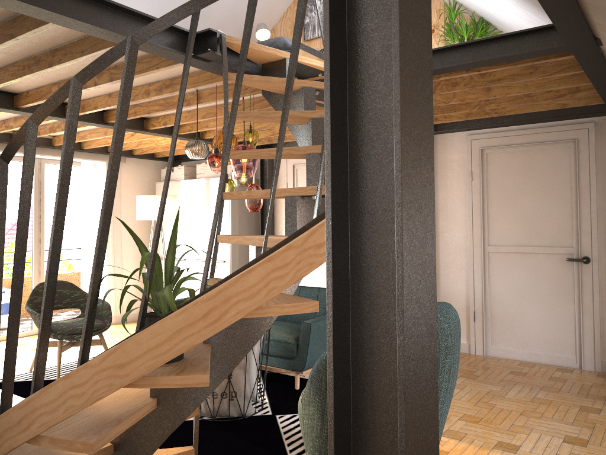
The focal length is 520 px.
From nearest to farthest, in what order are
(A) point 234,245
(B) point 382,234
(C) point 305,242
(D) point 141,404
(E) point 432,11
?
(B) point 382,234 → (C) point 305,242 → (D) point 141,404 → (E) point 432,11 → (A) point 234,245

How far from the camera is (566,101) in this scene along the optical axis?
4576 mm

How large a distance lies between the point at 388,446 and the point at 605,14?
7.32ft

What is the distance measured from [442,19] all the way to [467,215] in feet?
7.08

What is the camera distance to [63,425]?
196 centimetres

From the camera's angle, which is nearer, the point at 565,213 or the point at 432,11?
the point at 565,213

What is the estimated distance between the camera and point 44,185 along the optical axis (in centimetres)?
679

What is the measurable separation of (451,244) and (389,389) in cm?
504

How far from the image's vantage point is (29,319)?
21.7ft

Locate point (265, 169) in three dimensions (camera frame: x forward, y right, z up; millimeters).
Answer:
(7114, -510, 481)

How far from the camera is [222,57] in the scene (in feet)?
9.74

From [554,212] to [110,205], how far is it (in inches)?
176

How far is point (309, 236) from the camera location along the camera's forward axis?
1.90m

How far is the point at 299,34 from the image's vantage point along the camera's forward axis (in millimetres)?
1990

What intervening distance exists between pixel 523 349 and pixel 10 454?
4.57 m

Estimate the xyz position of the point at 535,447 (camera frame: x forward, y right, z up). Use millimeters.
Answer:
(3240, 1439, -1492)

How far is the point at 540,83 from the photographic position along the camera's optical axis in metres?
3.97

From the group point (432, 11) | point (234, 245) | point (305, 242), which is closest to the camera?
point (305, 242)

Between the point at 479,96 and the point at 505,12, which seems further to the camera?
the point at 479,96

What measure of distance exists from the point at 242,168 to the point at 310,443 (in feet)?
6.74

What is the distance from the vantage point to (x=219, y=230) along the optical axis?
2.82m

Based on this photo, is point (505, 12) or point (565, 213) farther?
point (565, 213)

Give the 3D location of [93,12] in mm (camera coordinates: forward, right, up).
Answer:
(2566, -1027, 944)
